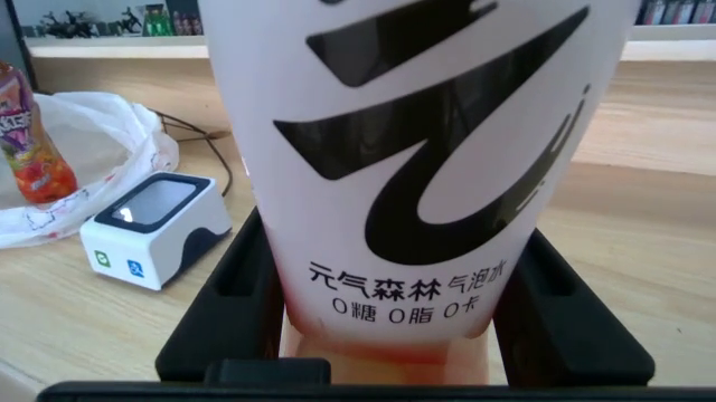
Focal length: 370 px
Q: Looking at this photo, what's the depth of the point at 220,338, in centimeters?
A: About 7.0 cm.
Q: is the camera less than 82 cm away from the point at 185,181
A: yes
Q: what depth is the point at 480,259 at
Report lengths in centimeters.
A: It's roughly 7.0 cm from the lens.
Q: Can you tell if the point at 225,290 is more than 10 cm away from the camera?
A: no
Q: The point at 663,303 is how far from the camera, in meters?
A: Maybe 0.301 m.
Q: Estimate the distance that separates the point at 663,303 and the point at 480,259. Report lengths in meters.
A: Best guess: 0.334 m.
